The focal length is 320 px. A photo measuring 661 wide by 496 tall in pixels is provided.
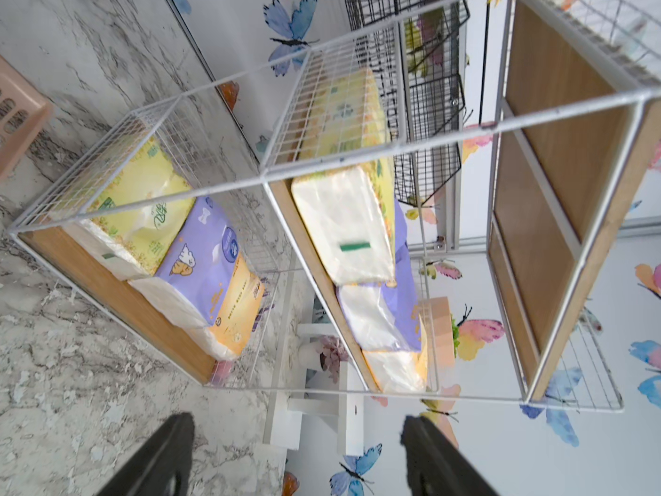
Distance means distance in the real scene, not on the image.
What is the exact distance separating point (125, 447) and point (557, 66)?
492 millimetres

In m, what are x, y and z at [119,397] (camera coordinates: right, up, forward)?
(-0.230, -0.152, 0.320)

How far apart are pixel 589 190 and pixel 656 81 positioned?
6.4 centimetres

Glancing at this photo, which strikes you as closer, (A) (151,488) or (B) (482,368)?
(A) (151,488)

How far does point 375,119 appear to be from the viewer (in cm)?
21.1

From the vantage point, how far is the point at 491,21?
0.49 m

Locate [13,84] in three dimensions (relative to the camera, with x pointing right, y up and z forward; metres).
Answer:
(-0.260, 0.125, 0.234)

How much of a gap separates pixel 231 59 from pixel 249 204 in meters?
0.24

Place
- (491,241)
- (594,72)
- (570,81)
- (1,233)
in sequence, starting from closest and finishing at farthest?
1. (594,72)
2. (570,81)
3. (1,233)
4. (491,241)

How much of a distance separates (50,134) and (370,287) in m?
0.32

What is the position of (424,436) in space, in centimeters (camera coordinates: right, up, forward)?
(2.4, -4.6, 8.5)

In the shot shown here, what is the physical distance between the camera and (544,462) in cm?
62.8

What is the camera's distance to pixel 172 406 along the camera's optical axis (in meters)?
0.39

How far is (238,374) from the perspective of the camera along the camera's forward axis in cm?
53.7

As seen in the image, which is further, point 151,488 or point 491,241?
point 491,241

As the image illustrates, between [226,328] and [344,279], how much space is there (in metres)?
0.25

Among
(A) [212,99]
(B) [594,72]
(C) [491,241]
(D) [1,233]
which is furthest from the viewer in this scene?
(A) [212,99]

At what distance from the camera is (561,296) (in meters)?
0.24

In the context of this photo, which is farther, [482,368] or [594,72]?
[482,368]

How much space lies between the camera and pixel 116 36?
0.35 meters

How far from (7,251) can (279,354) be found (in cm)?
50.6

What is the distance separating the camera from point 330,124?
203 mm

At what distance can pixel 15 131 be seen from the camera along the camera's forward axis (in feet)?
0.80
